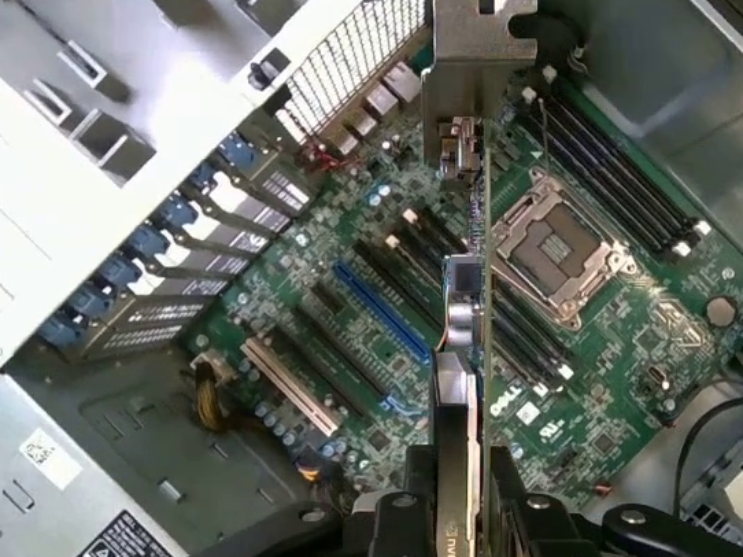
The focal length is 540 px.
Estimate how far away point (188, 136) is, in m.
0.228
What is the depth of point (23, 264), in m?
0.401
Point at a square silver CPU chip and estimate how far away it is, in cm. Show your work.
Pixel: (558, 253)
Endpoints: (509, 210), (599, 288)
Apparent size = √((599 − 509)² + (288 − 210)²) = 119 px
Physical size ≈ 8.2 cm
Depth = focal length × physical size / apparent size = 540 × 8.2 / 119 = 37.2 cm
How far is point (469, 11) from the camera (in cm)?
14.0
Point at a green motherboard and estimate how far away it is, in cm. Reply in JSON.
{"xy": [646, 349], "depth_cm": 37.7}
